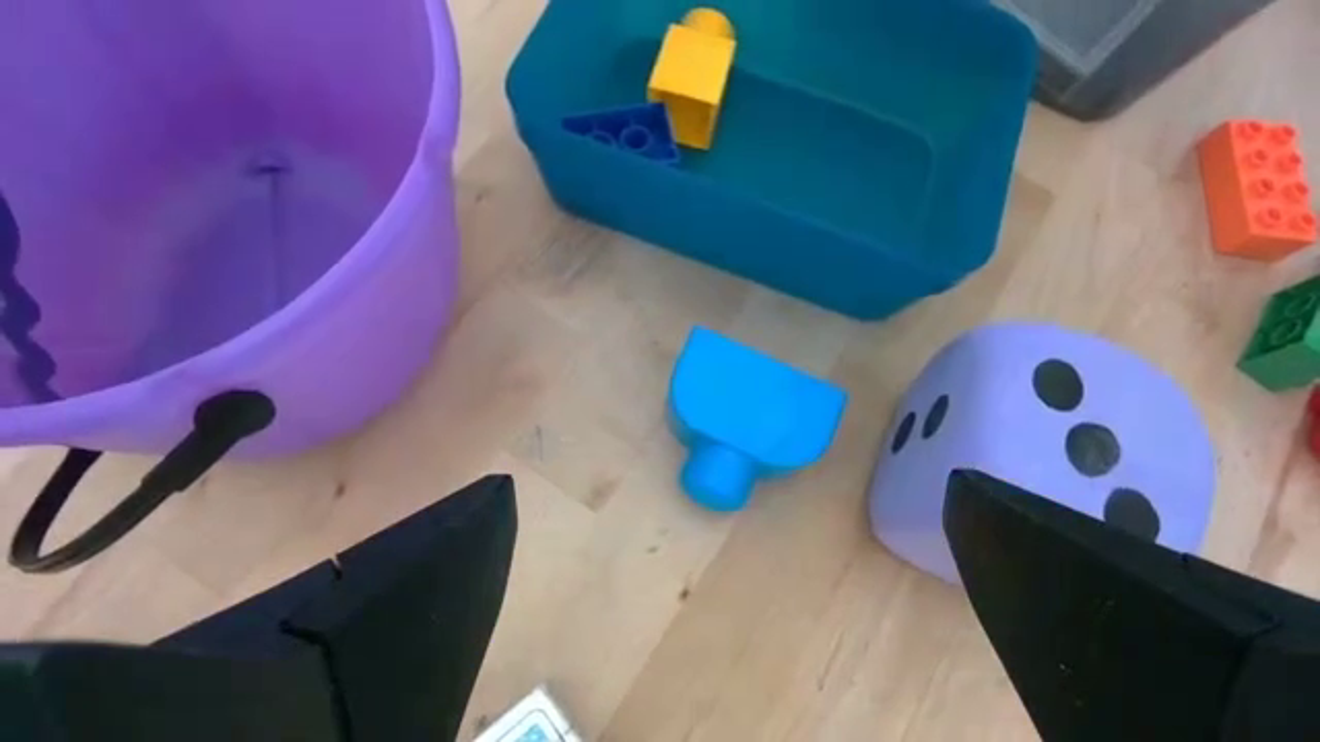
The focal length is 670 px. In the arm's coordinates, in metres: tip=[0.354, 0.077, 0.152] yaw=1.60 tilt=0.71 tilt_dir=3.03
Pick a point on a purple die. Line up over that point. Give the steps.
Purple die: pixel (1038, 405)
Going straight down, the gripper lands at: (646, 569)
Gap right in the picture ≈ 0.113 m
Gap up in the picture ≈ 0.043 m
Picture right, in the arm's axes = (cos(yaw), sin(yaw)) = (cos(1.60), sin(1.60)) = (-0.029, 1.000)
Picture up, in the arm's axes = (-sin(yaw), cos(yaw)) = (-1.000, -0.029)
Move = gap right * picture right + gap up * picture up = 0.113 * (-0.029, 1.000) + 0.043 * (-1.000, -0.029) = (-0.046, 0.112) m
Goal = tip + move = (0.354, 0.077) + (-0.046, 0.112) = (0.308, 0.189) m
Distance to move = sqrt((-0.046)^2 + 0.112^2) = 0.121 m
Lined up before moving (within 0.02 m)? 0.121 >= 0.02, so no
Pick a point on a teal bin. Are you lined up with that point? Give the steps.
Teal bin: pixel (836, 203)
Going straight down, the gripper lands at: (646, 569)
Gap right in the picture ≈ 0.087 m
Gap up in the picture ≈ 0.165 m
Picture right, in the arm's axes = (cos(yaw), sin(yaw)) = (cos(1.60), sin(1.60)) = (-0.029, 1.000)
Picture up, in the arm's axes = (-sin(yaw), cos(yaw)) = (-1.000, -0.029)
Move = gap right * picture right + gap up * picture up = 0.087 * (-0.029, 1.000) + 0.165 * (-1.000, -0.029) = (-0.168, 0.082) m
Goal = tip + move = (0.354, 0.077) + (-0.168, 0.082) = (0.186, 0.159) m
Distance to move = sqrt((-0.168)^2 + 0.082^2) = 0.187 m
Lined up (within 0.02 m)? 0.187 >= 0.02, so no
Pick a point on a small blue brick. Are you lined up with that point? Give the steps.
Small blue brick: pixel (753, 411)
Going straight down, the gripper lands at: (646, 569)
Gap right in the picture ≈ 0.037 m
Gap up in the picture ≈ 0.054 m
Picture right, in the arm's axes = (cos(yaw), sin(yaw)) = (cos(1.60), sin(1.60)) = (-0.029, 1.000)
Picture up, in the arm's axes = (-sin(yaw), cos(yaw)) = (-1.000, -0.029)
Move = gap right * picture right + gap up * picture up = 0.037 * (-0.029, 1.000) + 0.054 * (-1.000, -0.029) = (-0.055, 0.035) m
Goal = tip + move = (0.354, 0.077) + (-0.055, 0.035) = (0.299, 0.112) m
Distance to move = sqrt((-0.055)^2 + 0.035^2) = 0.065 m
Lined up (within 0.02 m)? 0.065 >= 0.02, so no
